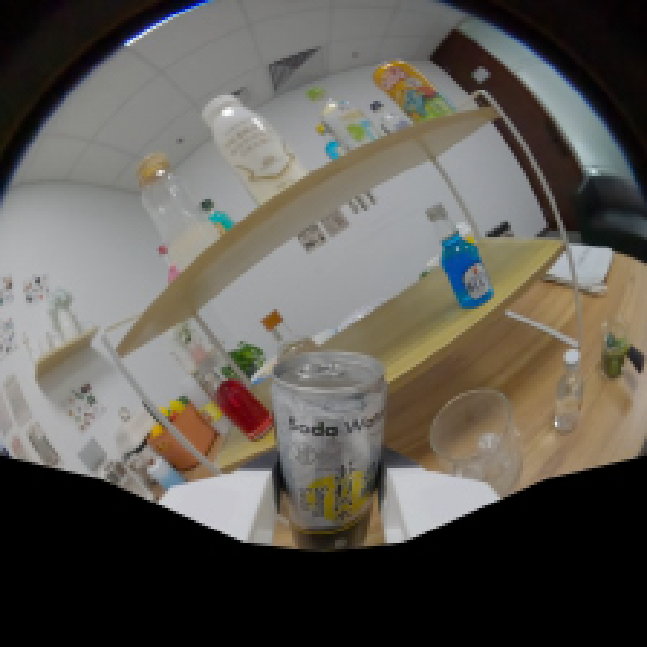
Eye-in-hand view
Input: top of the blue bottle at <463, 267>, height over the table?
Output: 0.248 m
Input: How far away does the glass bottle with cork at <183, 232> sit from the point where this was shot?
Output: 0.183 m
